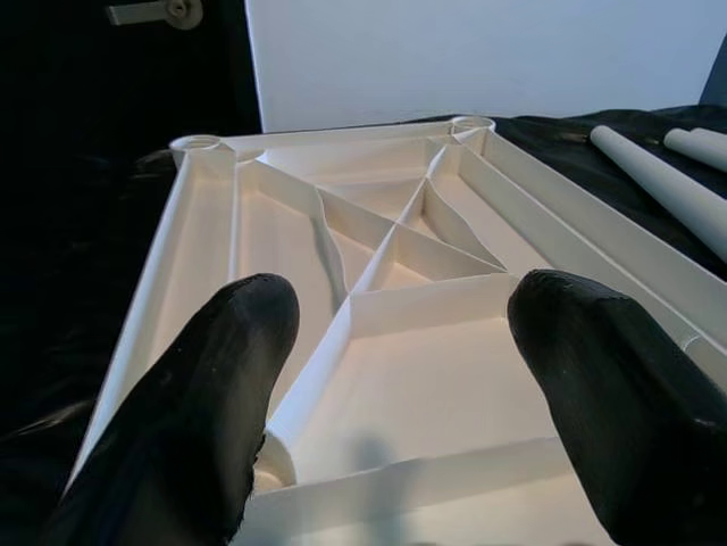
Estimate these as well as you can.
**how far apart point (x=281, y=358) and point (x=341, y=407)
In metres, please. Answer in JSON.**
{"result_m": 0.136}

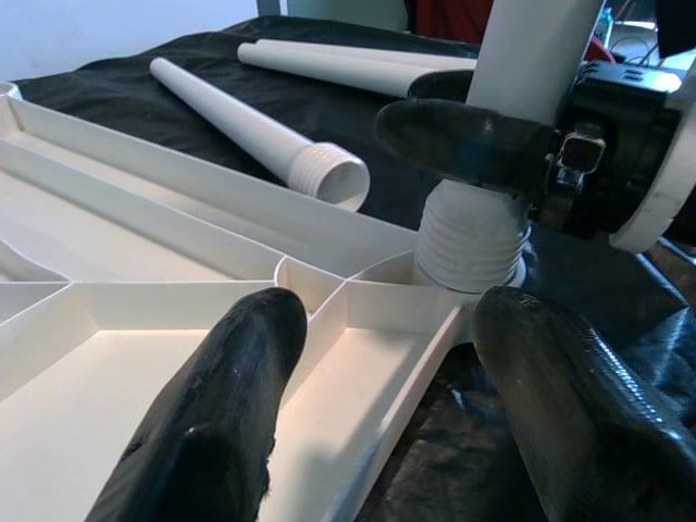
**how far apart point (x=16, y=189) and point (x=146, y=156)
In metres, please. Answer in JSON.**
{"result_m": 0.108}

